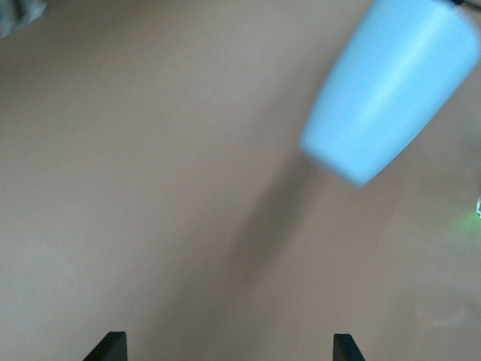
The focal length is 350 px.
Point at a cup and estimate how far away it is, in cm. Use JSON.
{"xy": [391, 81], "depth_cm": 22.0}
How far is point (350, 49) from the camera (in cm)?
24.4
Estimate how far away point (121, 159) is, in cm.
51.5
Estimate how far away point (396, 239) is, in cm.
70.9
